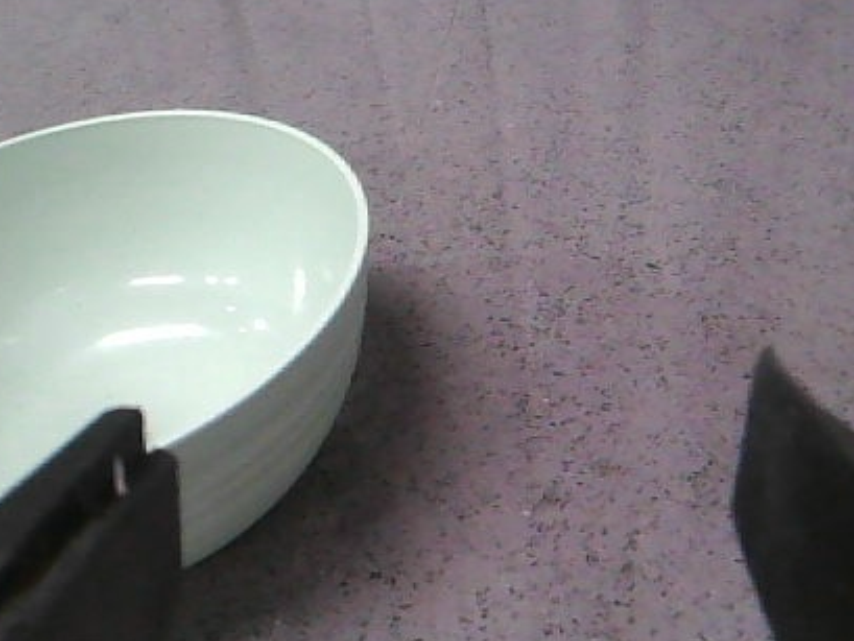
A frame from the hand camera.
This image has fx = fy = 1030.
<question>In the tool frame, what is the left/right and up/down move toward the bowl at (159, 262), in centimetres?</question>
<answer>left by 11.8 / down by 10.7</answer>
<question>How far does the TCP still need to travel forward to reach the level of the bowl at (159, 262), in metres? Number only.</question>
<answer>0.292</answer>
